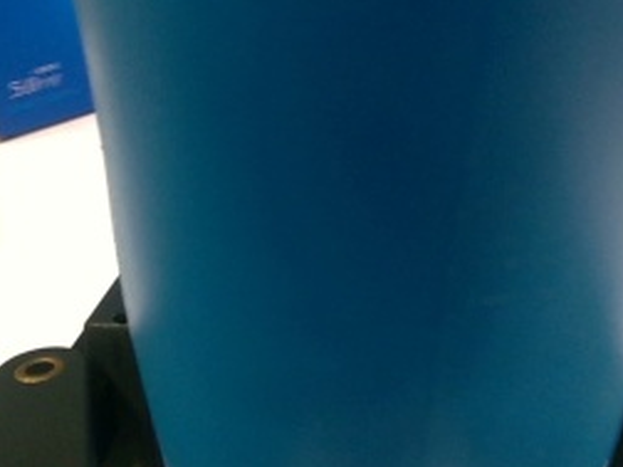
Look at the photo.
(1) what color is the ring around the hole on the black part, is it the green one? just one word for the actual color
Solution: Gold
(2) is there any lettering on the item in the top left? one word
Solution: Yes
(3) What's the distance from my viewpoint to the point located at (x=401, y=240) (inches)?
Solution: 1.7 inches
(4) Estimate the camera's range to the surface at (x=510, y=223). [inches]
Solution: 1.7 inches
(5) What distance separates the surface at (x=55, y=235) from the camera (inches)?
Solution: 10.3 inches
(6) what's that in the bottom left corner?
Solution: It's a black part with a brass-rimmed hole, probably a piece of the gripper.
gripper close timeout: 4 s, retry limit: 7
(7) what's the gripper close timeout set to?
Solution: The gripper close timeout is 4 s.
